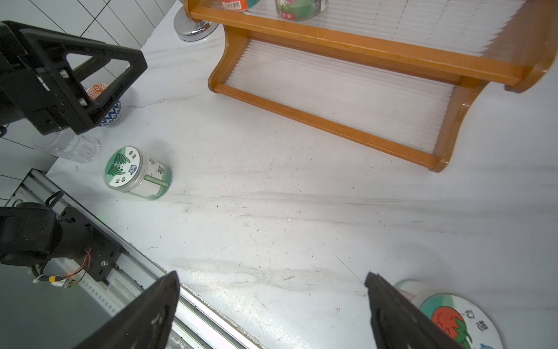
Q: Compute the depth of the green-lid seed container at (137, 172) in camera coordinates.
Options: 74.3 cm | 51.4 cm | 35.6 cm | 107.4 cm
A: 35.6 cm
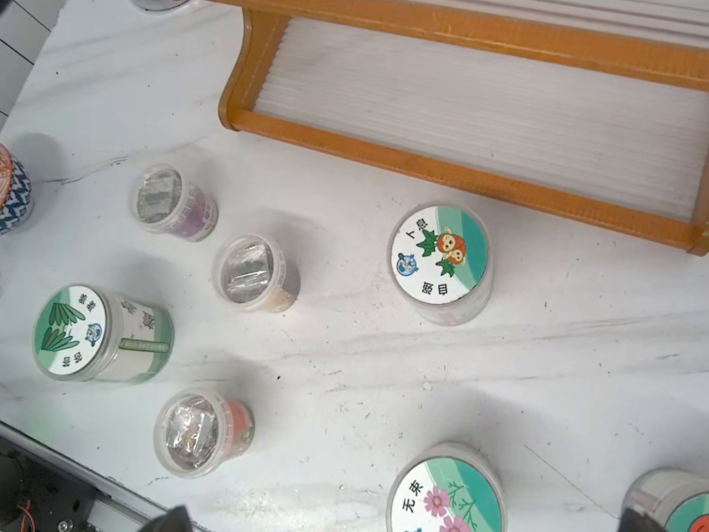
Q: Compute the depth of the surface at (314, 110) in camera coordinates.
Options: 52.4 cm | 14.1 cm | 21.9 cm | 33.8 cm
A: 52.4 cm
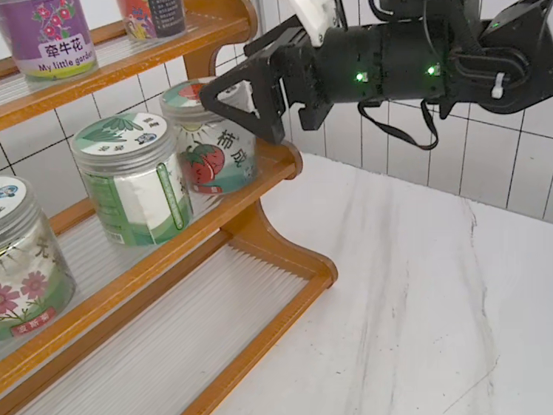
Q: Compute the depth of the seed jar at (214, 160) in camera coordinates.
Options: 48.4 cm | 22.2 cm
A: 48.4 cm
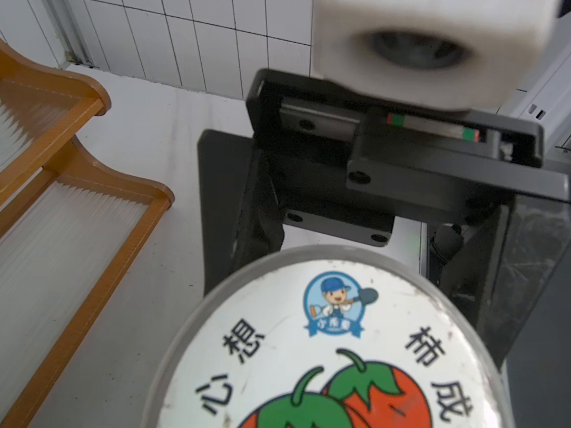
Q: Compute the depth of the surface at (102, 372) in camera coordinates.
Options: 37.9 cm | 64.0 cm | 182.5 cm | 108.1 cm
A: 37.9 cm
